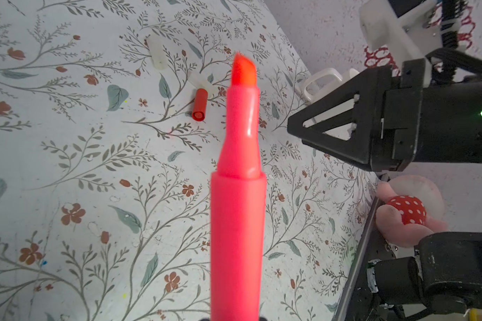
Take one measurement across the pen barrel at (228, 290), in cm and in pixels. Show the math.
True size ~ 1.4 cm
Edge pixels: (211, 290), (260, 291)
Apparent size = sqrt((260 - 211)**2 + (291 - 290)**2) = 49 px
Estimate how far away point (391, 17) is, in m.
0.194
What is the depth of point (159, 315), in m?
0.199
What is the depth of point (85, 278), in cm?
17.8
